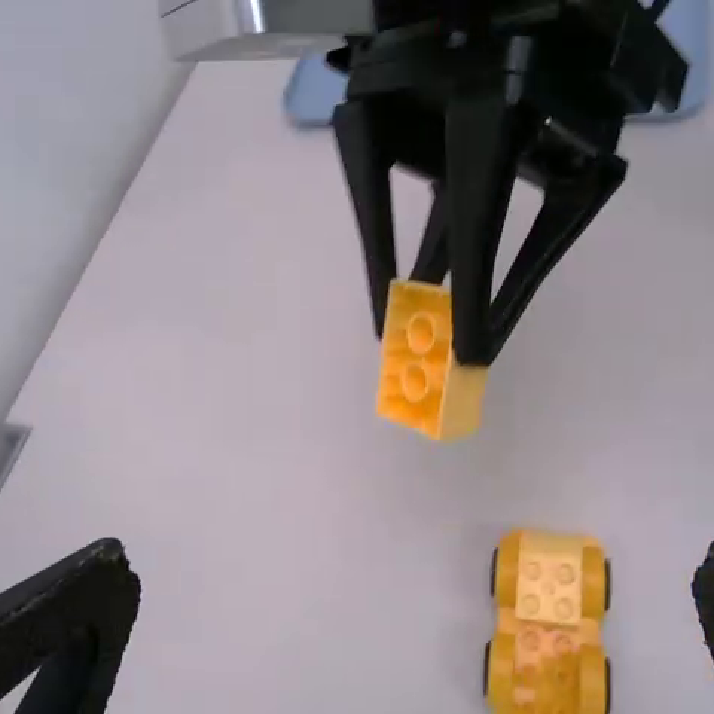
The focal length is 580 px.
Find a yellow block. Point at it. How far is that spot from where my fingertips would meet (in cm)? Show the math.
Where the fingertips would meet: at (411, 573), depth ~ 9.5 cm
Yellow block: at (430, 394), depth ~ 18.8 cm
Ahead = object depth - fingertip depth = 18.8 - 9.5 = 9.3 cm
Right of the fingertips ~ 0.7 cm
Down from the fingertips ~ -2.4 cm
Total distance = sqrt(ahead**2 + right**2 + down**2) = sqrt(9.3**2 + 0.7**2 + (-2.4)**2) = 9.6 cm
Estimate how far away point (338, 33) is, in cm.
13.9
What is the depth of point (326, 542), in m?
0.364
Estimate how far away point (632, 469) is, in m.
0.346
